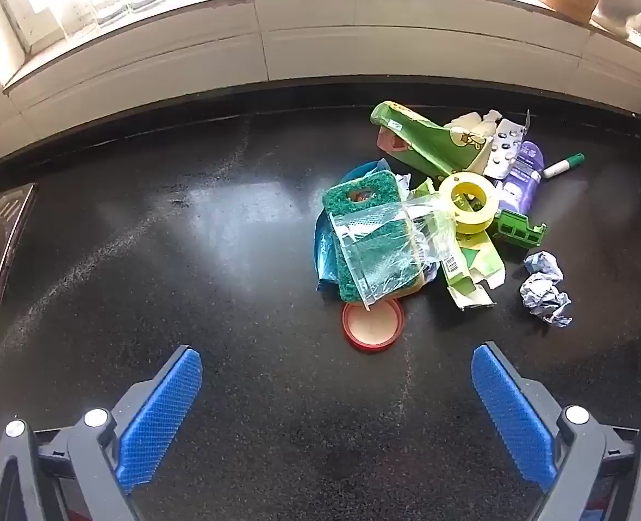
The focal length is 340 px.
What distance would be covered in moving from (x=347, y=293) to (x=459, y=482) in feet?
0.620

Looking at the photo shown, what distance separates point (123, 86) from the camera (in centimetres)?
36.6

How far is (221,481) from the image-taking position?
0.752 ft

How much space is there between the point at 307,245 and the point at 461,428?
8.67 inches

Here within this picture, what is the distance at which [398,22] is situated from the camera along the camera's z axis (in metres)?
0.311

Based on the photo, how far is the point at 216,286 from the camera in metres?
0.311

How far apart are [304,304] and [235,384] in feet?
0.310

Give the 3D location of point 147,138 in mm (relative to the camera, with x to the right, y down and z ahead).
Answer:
(-257, -177, 423)

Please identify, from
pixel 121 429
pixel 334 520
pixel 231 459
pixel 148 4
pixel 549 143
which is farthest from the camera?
pixel 549 143

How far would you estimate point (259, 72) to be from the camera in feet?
1.238

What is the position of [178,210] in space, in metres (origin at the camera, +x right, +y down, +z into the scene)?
(-0.164, -0.056, 0.356)

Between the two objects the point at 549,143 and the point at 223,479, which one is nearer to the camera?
the point at 223,479

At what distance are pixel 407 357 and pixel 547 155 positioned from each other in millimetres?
336

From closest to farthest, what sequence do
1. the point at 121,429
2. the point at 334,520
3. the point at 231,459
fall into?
the point at 121,429
the point at 334,520
the point at 231,459

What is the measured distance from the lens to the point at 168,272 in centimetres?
32.1

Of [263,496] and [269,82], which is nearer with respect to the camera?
[263,496]

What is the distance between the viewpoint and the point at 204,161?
387 mm

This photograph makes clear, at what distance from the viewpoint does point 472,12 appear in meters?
0.283

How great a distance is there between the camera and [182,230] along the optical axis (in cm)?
34.2

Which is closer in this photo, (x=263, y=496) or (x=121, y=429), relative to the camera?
(x=121, y=429)

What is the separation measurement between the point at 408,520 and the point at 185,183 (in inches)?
16.53

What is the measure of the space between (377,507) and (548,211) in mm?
356

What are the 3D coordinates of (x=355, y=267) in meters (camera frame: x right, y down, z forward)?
(0.025, 0.005, 0.240)
